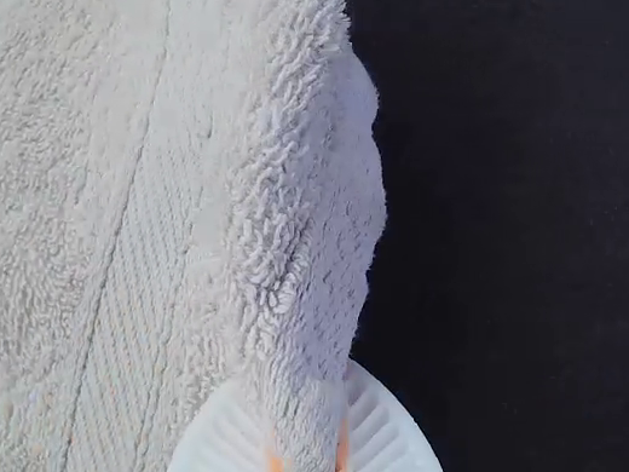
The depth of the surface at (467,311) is 127 millimetres.
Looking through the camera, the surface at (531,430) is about 119 millimetres away.
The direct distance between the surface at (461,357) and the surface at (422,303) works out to 13 millimetres.
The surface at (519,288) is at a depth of 127 millimetres.
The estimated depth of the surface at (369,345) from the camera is 129 millimetres.
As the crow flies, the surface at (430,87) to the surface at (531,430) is 76 millimetres.
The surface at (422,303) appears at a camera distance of 129 millimetres.
